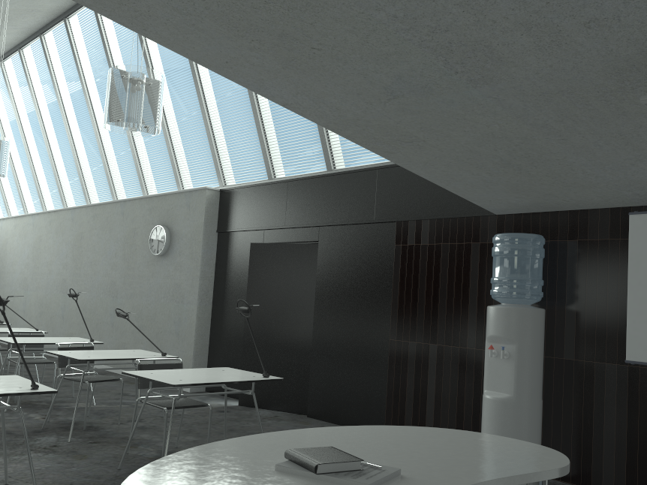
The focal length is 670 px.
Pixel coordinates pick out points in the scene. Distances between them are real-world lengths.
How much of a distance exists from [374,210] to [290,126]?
1.54m

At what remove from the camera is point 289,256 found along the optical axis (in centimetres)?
723

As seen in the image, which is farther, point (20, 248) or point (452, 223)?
point (20, 248)

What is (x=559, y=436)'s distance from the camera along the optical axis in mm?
4881

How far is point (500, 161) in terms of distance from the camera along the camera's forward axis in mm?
4230

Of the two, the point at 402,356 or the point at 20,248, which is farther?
the point at 20,248

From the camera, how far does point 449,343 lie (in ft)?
18.5

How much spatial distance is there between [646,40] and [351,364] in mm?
4434

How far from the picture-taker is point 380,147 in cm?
434

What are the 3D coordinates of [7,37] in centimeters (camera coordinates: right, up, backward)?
(-525, 340, -1104)

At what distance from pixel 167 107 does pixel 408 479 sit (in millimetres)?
7789

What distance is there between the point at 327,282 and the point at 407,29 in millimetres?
4194

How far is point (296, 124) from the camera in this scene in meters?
7.17

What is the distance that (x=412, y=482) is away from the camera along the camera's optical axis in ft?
6.12

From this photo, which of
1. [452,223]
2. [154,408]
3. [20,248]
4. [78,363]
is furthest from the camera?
[20,248]

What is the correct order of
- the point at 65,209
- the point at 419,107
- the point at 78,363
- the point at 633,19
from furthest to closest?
the point at 65,209
the point at 78,363
the point at 419,107
the point at 633,19

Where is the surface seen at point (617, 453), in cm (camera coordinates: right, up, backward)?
(202, -145, -458)

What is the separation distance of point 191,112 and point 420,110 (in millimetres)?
5386

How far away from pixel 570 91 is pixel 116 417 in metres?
5.03

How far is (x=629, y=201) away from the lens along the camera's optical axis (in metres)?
4.57

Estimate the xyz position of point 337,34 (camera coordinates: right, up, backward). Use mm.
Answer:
(63, 936, -3009)

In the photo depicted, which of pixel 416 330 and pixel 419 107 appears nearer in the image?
pixel 419 107

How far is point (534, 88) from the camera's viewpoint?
3196mm
